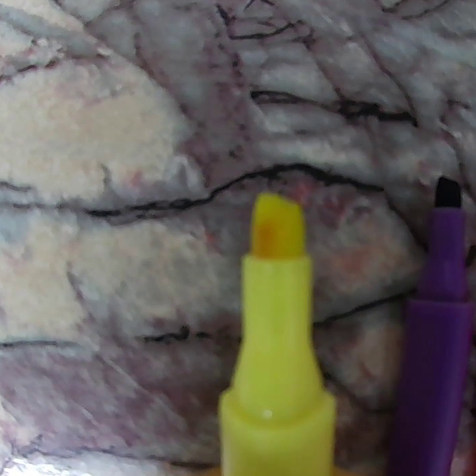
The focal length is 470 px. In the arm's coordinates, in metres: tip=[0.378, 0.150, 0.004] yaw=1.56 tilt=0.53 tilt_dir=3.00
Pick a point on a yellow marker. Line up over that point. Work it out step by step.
Yellow marker: at (276, 410)
Where the gripper would land: (290, 447)
Offset right in the picture ≈ -0.005 m
Offset up in the picture ≈ 0.021 m
Picture right, in the arm's axes = (cos(yaw), sin(yaw)) = (cos(1.56), sin(1.56)) = (0.011, 1.000)
Picture up, in the arm's axes = (-sin(yaw), cos(yaw)) = (-1.000, 0.011)
Move = offset right × picture right + offset up × picture up = -0.005 × (0.011, 1.000) + 0.021 × (-1.000, 0.011) = (-0.021, -0.005) m
Goal = tip + move = (0.378, 0.150) + (-0.021, -0.005) = (0.357, 0.145) m
Distance to move = √((-0.021)² + (-0.005)²) = 0.022 m
Lined up to begin with (within 0.02 m)? 0.022 ≥ 0.02, so no
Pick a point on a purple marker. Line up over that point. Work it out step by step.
Purple marker: at (441, 312)
Where the gripper would land: (290, 447)
Offset right in the picture ≈ 0.030 m
Offset up in the picture ≈ 0.029 m
Picture right, in the arm's axes = (cos(yaw), sin(yaw)) = (cos(1.56), sin(1.56)) = (0.011, 1.000)
Picture up, in the arm's axes = (-sin(yaw), cos(yaw)) = (-1.000, 0.011)
Move = offset right × picture right + offset up × picture up = 0.030 × (0.011, 1.000) + 0.029 × (-1.000, 0.011) = (-0.029, 0.030) m
Goal = tip + move = (0.378, 0.150) + (-0.029, 0.030) = (0.349, 0.180) m
Distance to move = √((-0.029)² + 0.030²) = 0.042 m
Lined up to begin with (within 0.02 m)? 0.042 ≥ 0.02, so no
